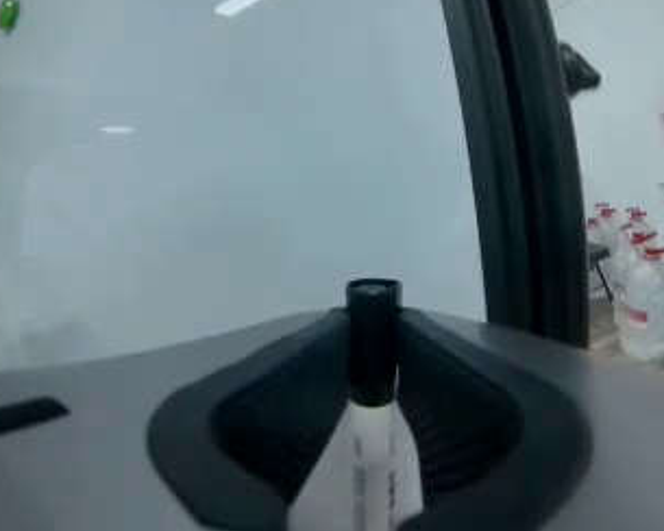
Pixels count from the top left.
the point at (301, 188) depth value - 14 cm
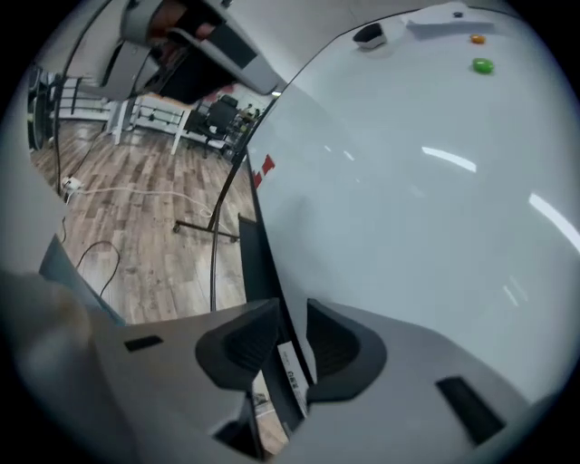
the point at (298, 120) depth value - 28 cm
